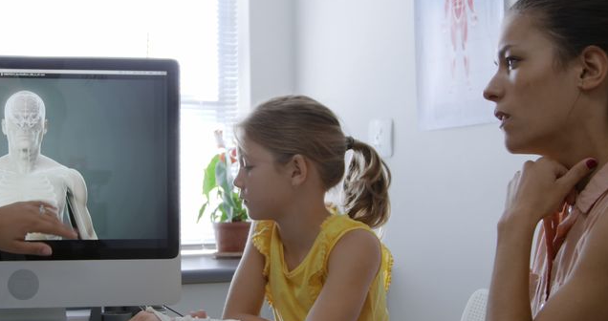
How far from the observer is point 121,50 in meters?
3.18

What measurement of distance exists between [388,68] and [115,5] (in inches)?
44.8

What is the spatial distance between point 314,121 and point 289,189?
0.16m

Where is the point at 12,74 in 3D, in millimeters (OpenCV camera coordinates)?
(-537, -160, 1441)

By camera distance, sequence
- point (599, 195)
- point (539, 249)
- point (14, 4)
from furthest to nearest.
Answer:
point (14, 4), point (539, 249), point (599, 195)

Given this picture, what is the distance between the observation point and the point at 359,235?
151cm

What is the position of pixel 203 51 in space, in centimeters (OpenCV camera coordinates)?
(-42, -46, 333)

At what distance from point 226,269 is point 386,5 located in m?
1.10

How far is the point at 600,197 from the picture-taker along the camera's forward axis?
108 cm

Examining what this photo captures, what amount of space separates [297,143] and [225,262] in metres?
1.17

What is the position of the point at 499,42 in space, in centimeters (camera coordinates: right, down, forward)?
(30, -18, 124)

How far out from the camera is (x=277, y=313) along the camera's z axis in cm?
169

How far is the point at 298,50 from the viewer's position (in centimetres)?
340

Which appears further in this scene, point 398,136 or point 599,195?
point 398,136

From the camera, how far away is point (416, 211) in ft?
8.80

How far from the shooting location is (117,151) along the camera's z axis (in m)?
1.46

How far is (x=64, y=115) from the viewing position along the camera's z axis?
1.44 m

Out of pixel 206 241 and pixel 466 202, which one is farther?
pixel 206 241

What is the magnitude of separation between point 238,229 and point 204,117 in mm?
660

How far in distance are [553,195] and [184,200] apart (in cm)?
228

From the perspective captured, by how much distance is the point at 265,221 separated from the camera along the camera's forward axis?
5.74ft

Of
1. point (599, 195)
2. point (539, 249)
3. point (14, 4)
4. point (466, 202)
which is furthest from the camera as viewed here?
point (14, 4)
